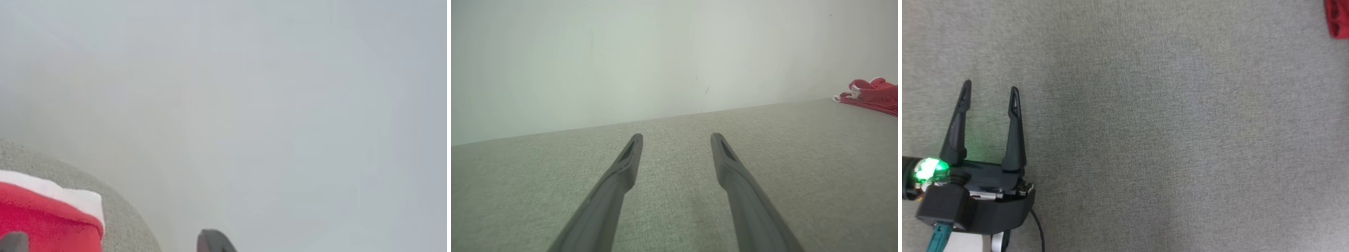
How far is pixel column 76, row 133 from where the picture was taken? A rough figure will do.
0.41 metres.
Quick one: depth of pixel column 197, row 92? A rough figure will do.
0.41 metres.
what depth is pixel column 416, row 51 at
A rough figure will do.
0.45 metres.
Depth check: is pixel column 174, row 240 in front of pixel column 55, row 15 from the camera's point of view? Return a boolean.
False
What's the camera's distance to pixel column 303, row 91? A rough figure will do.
0.45 metres.
